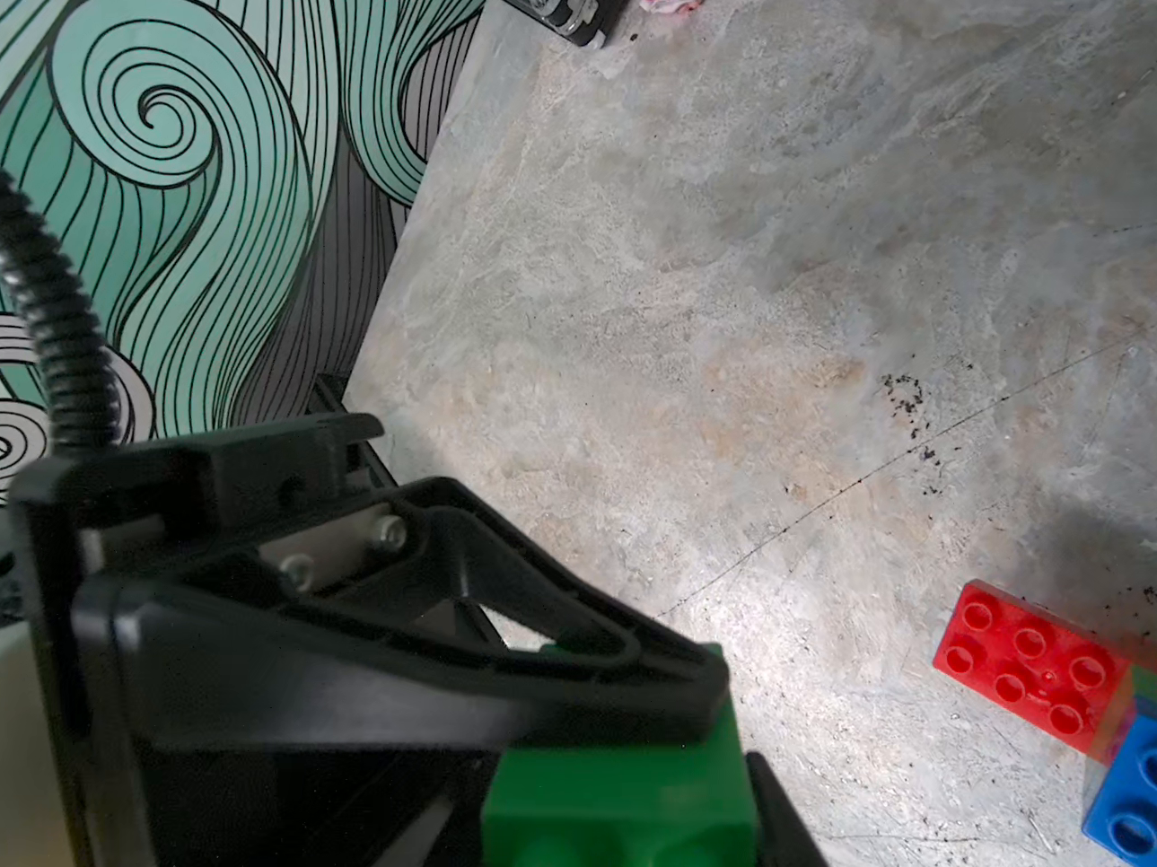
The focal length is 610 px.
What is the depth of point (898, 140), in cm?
29.8
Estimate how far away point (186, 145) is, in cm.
48.9
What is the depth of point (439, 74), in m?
0.56
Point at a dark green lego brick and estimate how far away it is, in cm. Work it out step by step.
Location: (620, 834)
Edge pixels: (485, 853), (756, 842)
Apparent size = √((756 - 485)² + (853 - 842)²) = 271 px
Actual size ≈ 3.3 cm
Depth = focal length × actual size / apparent size = 610 × 3.3 / 271 = 7.4 cm
